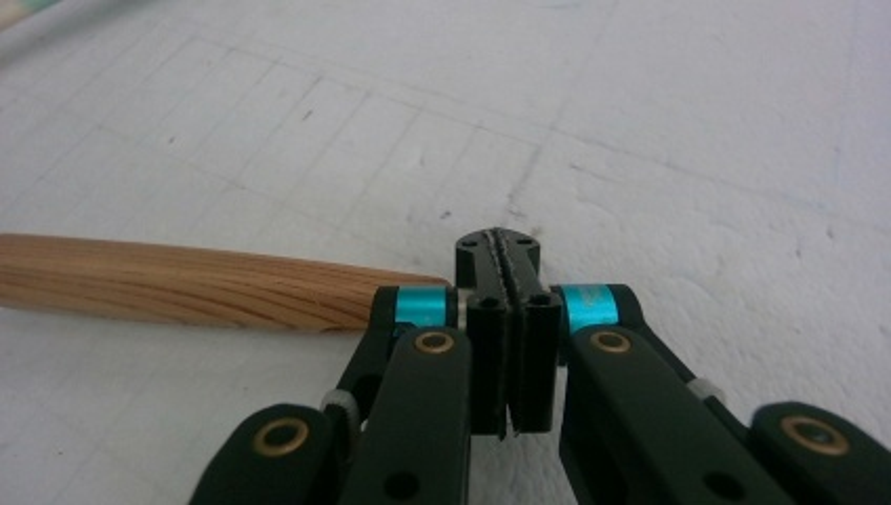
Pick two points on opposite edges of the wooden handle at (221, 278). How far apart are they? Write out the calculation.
Physical size ≈ 1.8 cm
Edges: (217, 325), (224, 252)
Apparent size = √((224 − 217)² + (325 − 252)²) = 73 px
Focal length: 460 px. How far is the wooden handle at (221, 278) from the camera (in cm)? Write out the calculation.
Distance = focal length × physical size ÷ apparent size = 460 × 1.8 ÷ 73 = 11.3 cm
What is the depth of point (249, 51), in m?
0.163
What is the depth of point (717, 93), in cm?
13.8
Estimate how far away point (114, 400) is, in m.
0.107
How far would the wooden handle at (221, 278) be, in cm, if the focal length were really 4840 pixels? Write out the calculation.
Distance = focal length × physical size ÷ apparent size = 4840 × 1.8 ÷ 73 = 119.3 cm
